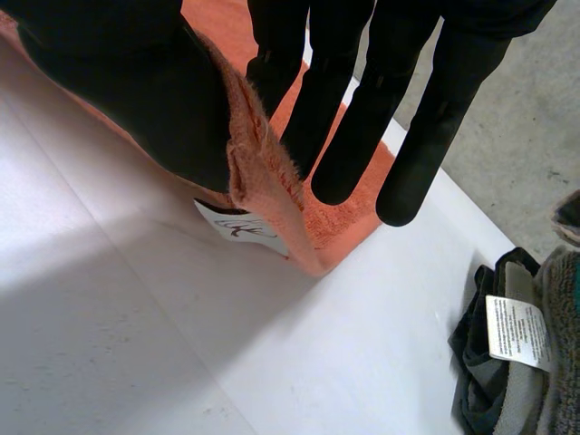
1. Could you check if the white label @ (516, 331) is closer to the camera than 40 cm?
Yes
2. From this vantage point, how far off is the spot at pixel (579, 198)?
Depth: 27.6 cm.
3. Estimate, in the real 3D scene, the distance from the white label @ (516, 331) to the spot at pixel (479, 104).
About 42.1 cm apart.
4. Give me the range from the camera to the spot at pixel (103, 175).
Maybe 17.3 cm.
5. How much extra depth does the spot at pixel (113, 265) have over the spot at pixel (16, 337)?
Just about 3.4 cm.
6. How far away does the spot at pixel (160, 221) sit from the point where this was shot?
It's about 17.6 cm away.
